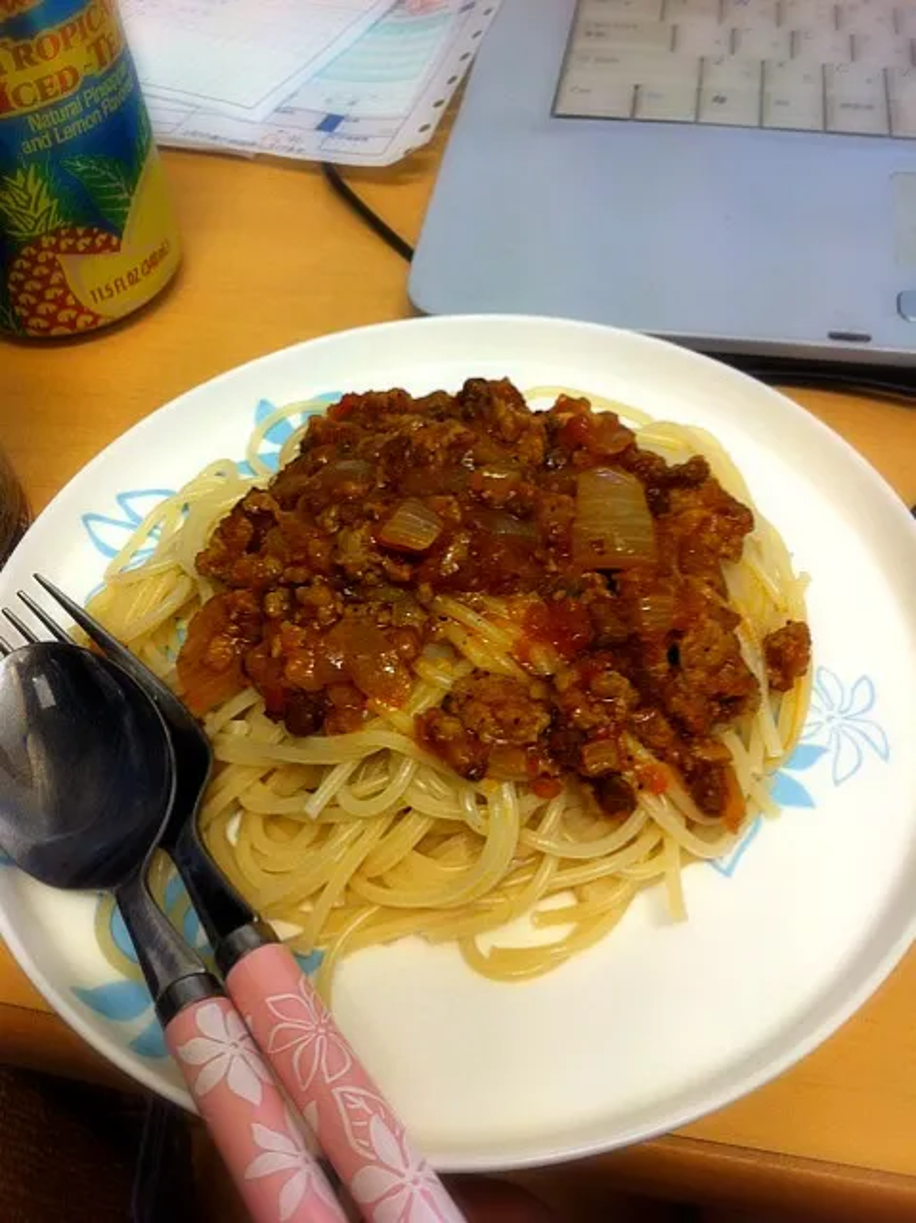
the onion piece at pixel (x=610, y=520) z-depth ... 40.1cm
the ground meat at pixel (x=477, y=551) z-depth ... 40.2cm
the spaghetti z-depth ... 39.6cm
the keyboard key at pixel (x=626, y=35) z-depth ... 58.4cm
pixel (x=716, y=776) z-depth ... 38.8cm
the black cable at pixel (x=366, y=211) z-depth ... 54.8cm
estimated depth of pixel (x=729, y=448) ... 45.1cm
direct distance the ground meat at pixel (x=477, y=551)–the spaghetti at pixel (x=475, y=679) ... 3.1cm
